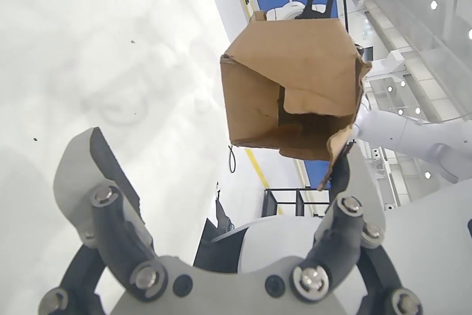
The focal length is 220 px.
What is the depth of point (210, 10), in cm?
55.3
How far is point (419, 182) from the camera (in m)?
4.135
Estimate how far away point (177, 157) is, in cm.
38.2
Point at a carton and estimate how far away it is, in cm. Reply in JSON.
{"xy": [299, 71], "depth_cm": 12.7}
